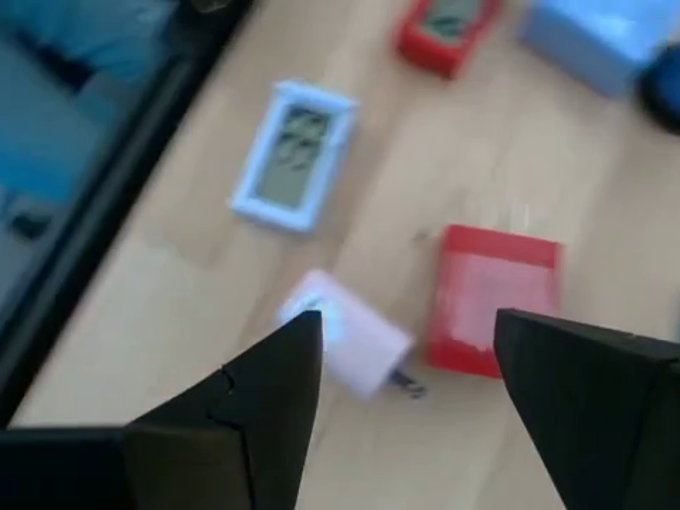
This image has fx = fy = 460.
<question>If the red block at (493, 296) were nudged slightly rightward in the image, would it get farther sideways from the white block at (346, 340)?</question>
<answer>yes</answer>
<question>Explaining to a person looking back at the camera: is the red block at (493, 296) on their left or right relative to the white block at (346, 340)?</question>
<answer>left</answer>
